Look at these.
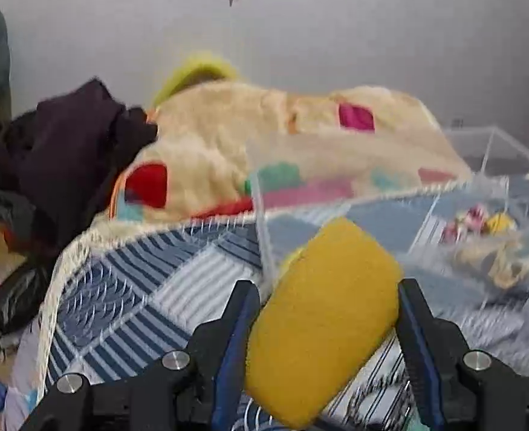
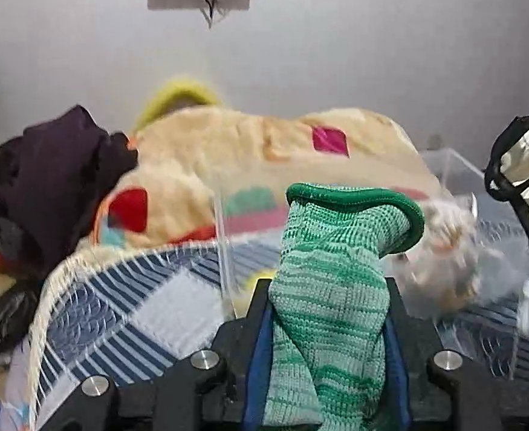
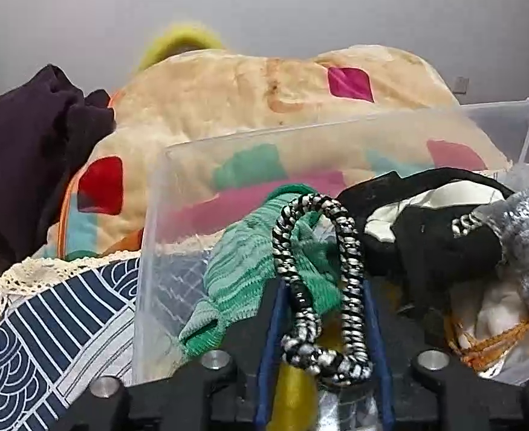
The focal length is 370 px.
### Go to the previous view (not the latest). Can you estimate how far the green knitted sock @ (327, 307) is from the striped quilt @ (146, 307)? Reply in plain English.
Approximately 24.9 centimetres.

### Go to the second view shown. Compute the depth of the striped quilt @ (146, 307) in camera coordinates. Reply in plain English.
Estimated at 30.9 centimetres.

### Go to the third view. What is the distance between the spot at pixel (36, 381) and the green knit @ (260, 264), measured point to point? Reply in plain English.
It comes to 16.6 centimetres.

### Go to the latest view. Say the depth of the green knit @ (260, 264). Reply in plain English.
14.2 centimetres from the camera.

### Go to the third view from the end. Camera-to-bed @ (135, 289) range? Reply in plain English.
Close to 28.7 centimetres.

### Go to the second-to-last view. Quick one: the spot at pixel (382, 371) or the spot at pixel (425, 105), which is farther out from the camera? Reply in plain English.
I think the spot at pixel (425, 105).

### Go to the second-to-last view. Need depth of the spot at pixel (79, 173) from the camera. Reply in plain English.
Estimated at 62.0 centimetres.

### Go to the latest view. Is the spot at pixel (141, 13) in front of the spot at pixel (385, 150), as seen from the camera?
No.

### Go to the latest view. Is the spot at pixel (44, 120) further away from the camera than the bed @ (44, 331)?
Yes.

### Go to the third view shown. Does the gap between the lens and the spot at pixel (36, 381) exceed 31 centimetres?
No.

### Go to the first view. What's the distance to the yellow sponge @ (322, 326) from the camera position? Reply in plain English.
Looks like 10.0 centimetres.

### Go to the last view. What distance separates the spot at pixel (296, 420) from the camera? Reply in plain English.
The spot at pixel (296, 420) sits about 12.2 centimetres away.

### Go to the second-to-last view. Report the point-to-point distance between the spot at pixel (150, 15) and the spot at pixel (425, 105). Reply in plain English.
Straight line: 138.8 centimetres.

